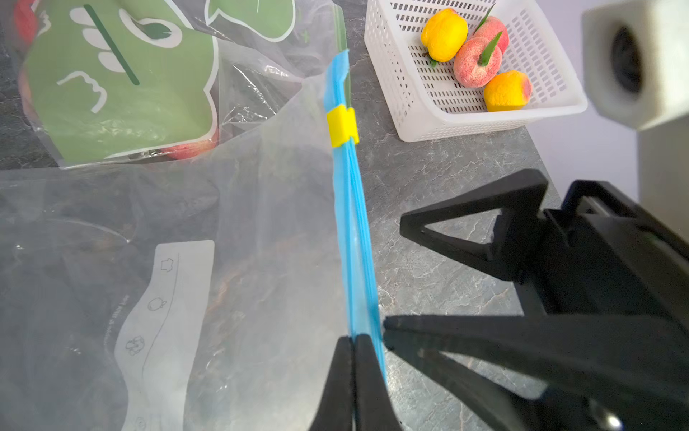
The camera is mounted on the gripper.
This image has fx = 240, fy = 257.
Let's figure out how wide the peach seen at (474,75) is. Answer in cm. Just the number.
7.4
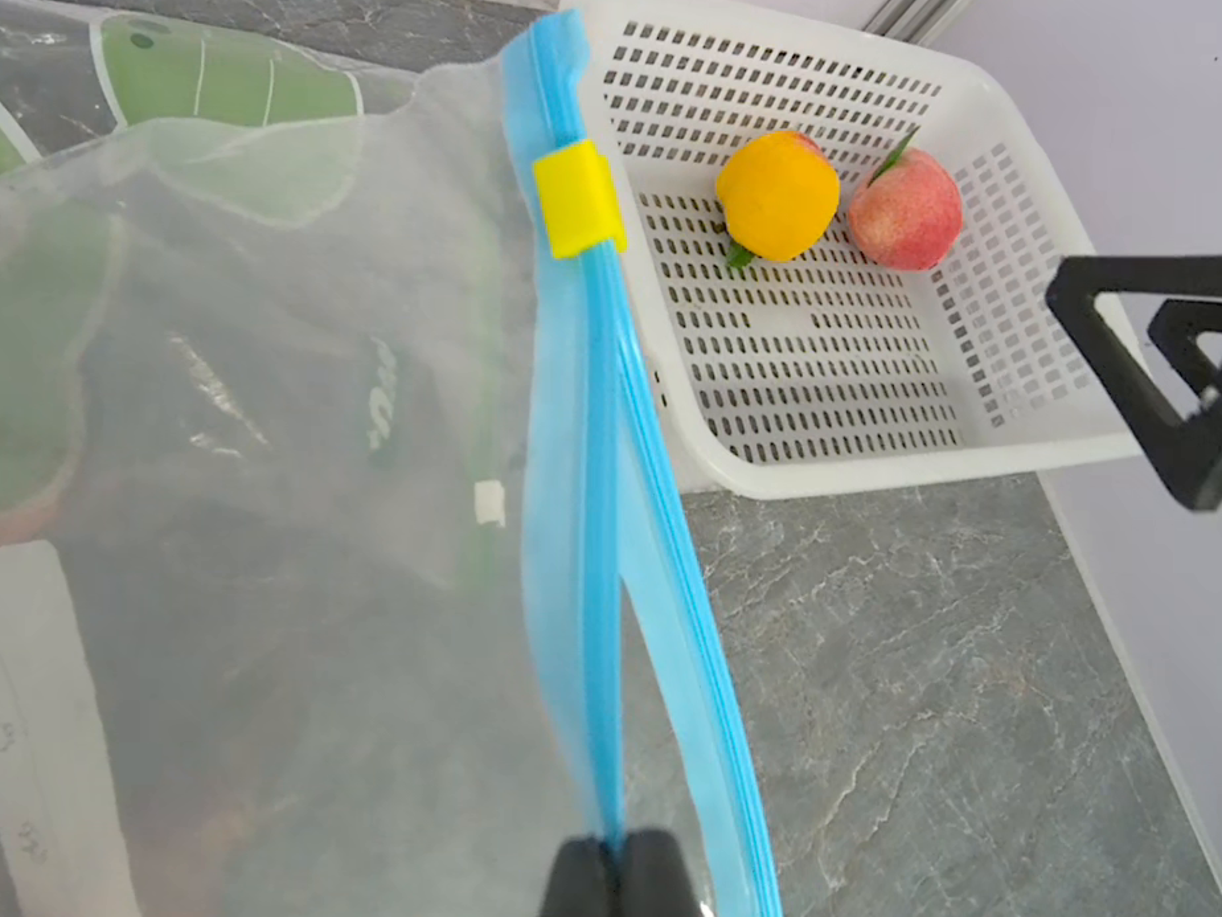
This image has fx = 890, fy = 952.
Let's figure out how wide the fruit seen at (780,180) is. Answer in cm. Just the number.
6.7
